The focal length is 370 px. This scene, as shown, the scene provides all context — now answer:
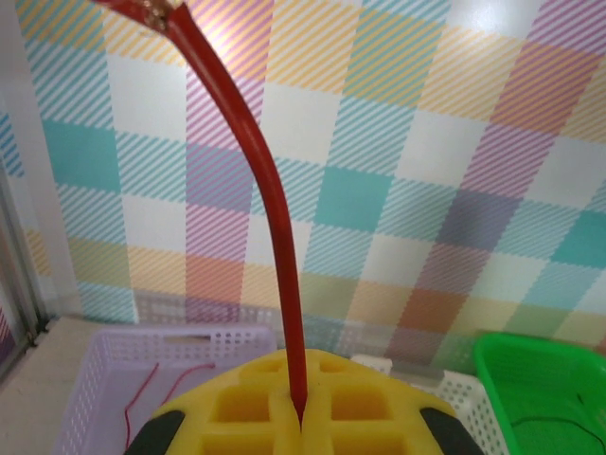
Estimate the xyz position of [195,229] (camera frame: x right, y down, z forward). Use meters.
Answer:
(-0.145, 0.002, 0.527)

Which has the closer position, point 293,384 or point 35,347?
point 293,384

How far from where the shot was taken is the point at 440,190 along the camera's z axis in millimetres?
481

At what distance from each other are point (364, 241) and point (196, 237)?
0.785 feet

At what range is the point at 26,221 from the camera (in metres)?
0.527

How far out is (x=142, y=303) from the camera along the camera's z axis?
60.8 cm

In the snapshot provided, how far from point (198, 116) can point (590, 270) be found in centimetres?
59.4

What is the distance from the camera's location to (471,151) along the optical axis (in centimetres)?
45.0

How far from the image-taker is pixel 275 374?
3.02 inches

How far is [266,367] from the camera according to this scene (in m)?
0.081

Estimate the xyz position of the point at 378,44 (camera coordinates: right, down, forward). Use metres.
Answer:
(0.085, -0.194, 0.389)

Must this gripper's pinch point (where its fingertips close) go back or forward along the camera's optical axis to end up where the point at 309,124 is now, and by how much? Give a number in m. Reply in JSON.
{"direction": "forward", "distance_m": 0.346}

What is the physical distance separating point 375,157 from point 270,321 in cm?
32.5

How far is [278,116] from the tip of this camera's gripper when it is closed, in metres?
0.380

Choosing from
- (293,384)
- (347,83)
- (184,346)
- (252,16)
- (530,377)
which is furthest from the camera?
(530,377)

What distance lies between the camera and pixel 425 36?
1.257 feet

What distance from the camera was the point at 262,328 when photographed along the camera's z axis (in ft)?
1.852

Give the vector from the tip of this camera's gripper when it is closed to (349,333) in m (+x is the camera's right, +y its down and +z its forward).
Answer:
(0.088, 0.142, 0.537)

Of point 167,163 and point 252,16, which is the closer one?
point 252,16

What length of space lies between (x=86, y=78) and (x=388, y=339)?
1.896 feet

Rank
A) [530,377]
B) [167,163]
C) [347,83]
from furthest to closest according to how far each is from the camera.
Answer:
1. [530,377]
2. [167,163]
3. [347,83]

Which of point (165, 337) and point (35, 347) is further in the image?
point (35, 347)

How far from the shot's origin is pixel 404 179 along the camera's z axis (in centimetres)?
47.3

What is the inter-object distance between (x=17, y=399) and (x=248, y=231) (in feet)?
1.264

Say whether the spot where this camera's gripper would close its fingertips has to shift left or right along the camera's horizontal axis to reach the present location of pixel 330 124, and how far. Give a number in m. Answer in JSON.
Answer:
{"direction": "right", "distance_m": 0.038}

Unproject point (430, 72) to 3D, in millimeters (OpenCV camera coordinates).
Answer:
(145, -170, 402)

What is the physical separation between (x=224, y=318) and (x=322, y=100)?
1.262ft
